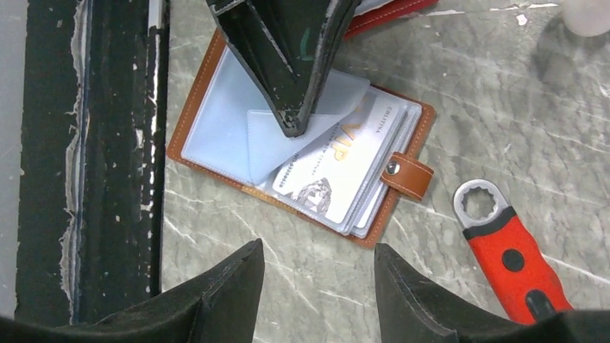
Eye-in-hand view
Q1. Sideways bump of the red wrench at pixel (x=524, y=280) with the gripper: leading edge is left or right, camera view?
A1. right

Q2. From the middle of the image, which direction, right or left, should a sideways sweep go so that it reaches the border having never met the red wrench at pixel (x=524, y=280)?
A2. left

